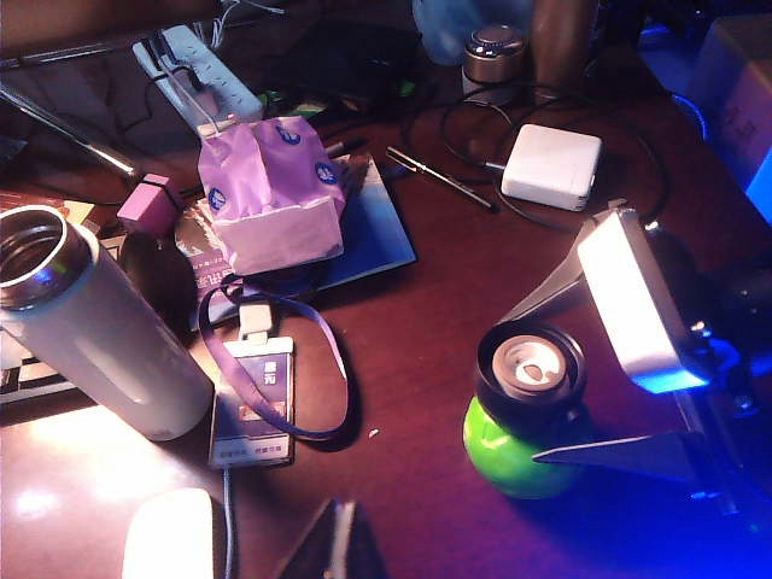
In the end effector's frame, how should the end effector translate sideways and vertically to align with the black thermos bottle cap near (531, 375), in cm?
Right by 8.4 cm, then down by 11.3 cm
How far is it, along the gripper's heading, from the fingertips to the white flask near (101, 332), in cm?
19.5 cm
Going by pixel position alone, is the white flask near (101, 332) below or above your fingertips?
Above
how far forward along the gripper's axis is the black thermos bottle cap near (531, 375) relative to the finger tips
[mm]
184 mm
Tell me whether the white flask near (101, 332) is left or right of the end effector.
Left
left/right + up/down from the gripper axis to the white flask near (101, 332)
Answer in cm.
Left by 15.9 cm, then down by 9.2 cm
